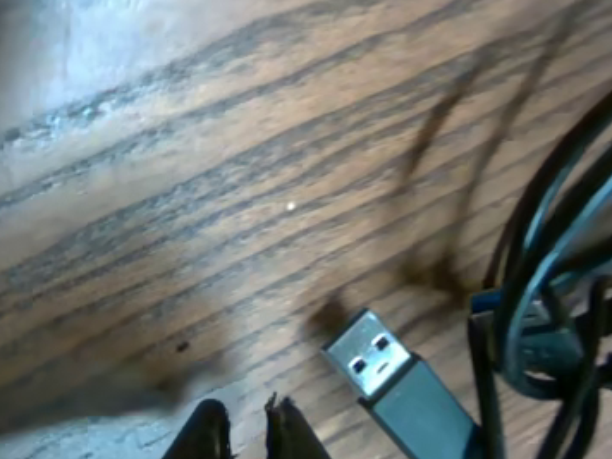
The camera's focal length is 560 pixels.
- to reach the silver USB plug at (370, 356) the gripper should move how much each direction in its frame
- 2.4 centimeters to the right, then 0.2 centimeters up, then 1.7 centimeters forward.
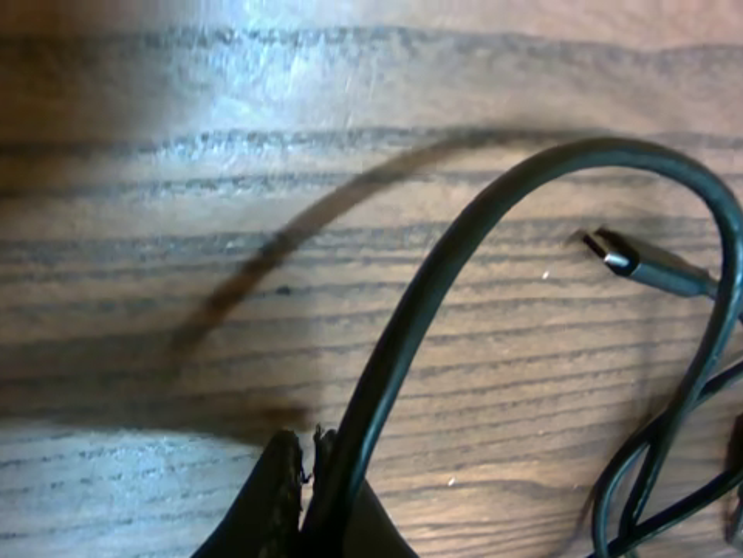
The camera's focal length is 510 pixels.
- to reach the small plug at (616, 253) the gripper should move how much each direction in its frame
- 6.9 centimeters to the right, then 2.8 centimeters up, then 3.3 centimeters forward.
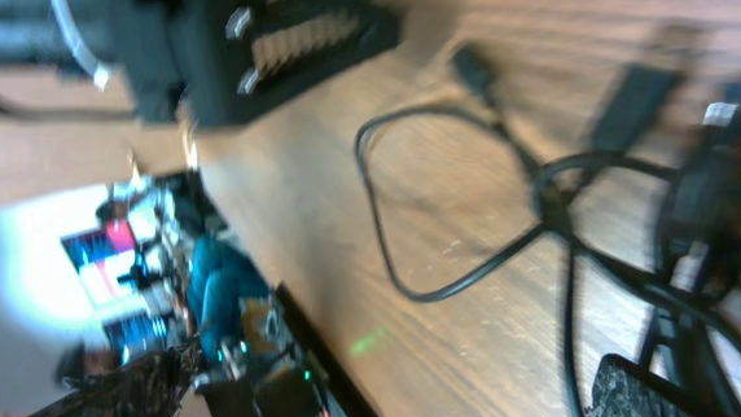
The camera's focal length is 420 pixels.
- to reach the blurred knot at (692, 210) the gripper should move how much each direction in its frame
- 9.4 centimeters to the right, then 2.0 centimeters up, then 4.8 centimeters forward.
